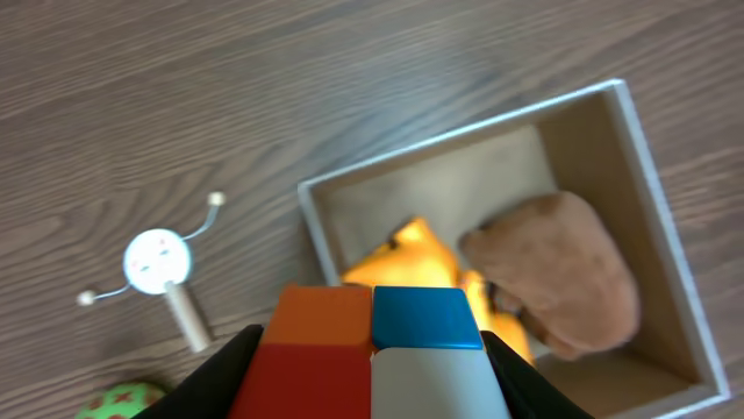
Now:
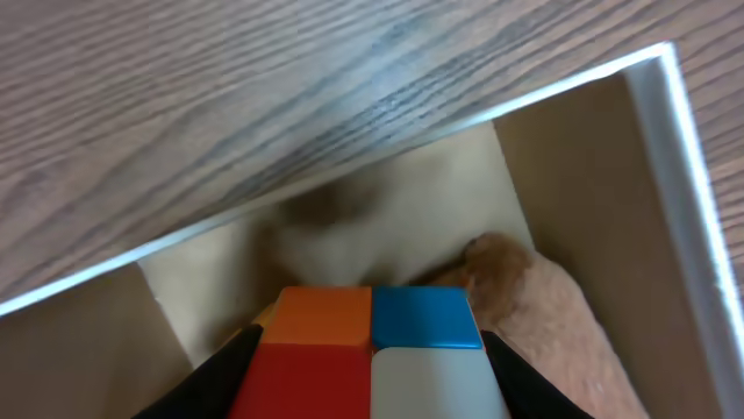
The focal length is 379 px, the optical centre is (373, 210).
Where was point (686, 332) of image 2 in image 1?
[638, 205]
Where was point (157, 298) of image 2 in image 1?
[334, 223]
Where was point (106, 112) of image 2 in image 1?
[319, 114]
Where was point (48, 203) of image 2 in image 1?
[279, 163]
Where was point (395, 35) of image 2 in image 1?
[482, 80]
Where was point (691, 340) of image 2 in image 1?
[640, 209]
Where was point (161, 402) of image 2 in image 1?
on the gripper
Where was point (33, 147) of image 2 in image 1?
[277, 131]
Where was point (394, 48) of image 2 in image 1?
[481, 87]
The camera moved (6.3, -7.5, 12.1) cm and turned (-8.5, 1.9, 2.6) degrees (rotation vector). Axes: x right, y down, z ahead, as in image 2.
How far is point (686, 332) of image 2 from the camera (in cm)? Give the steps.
In image 1: (638, 205)
Lens distortion: small
Without the rotation = (638, 205) rotated by (8.5, -1.9, -2.6) degrees = (622, 137)
Shift in y = 137 - 332 = -195 px
Pixels from centre = 137 - 210 = -73 px
Depth = (focal length * move down - pixels from centre * move ahead) / shift = (379 * (-7.5) - (-73) * 12.1) / (-195) = (-2842.5 - (-883.3)) / (-195) = -1959.2 / (-195) = 10.0 cm
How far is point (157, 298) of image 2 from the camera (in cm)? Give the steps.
In image 1: (334, 223)
Lens distortion: small
Without the rotation = (334, 223) rotated by (8.5, -1.9, -2.6) degrees = (320, 169)
Shift in x = 320 - 157 = 163 px
Pixels from centre = 320 - 373 = -53 px
Depth = (focal length * move right - pixels from centre * move ahead) / shift = (379 * 6.3 - (-53) * 12.1) / 163 = (2387.7 - (-641.3)) / 163 = 3029 / 163 = 18.6 cm
